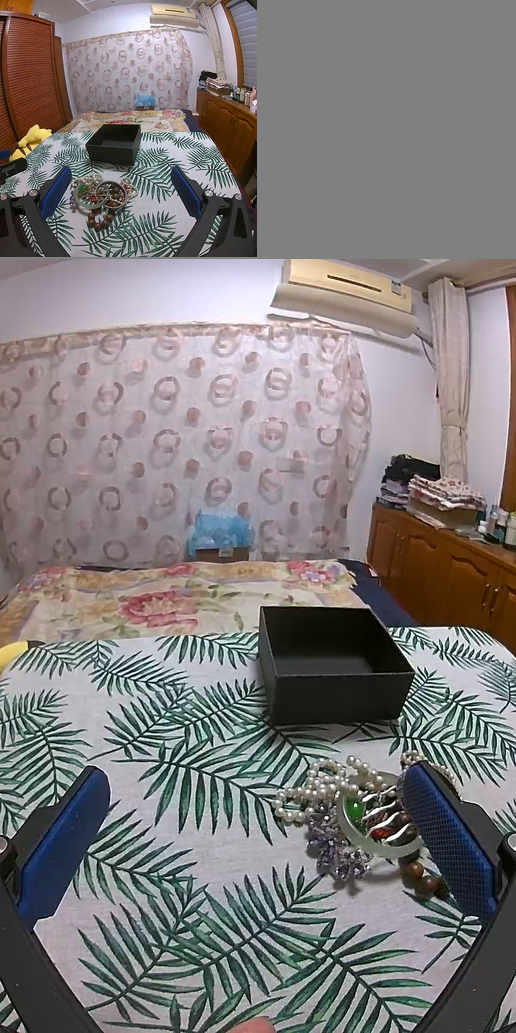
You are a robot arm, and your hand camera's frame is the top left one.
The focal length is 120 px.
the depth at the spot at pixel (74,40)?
roughly 1.77m
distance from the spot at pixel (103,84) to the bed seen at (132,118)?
roughly 1.11m
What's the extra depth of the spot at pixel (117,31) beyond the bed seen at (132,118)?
roughly 0.28m
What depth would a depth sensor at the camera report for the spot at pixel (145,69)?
roughly 1.93m
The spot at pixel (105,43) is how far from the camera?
roughly 1.78m
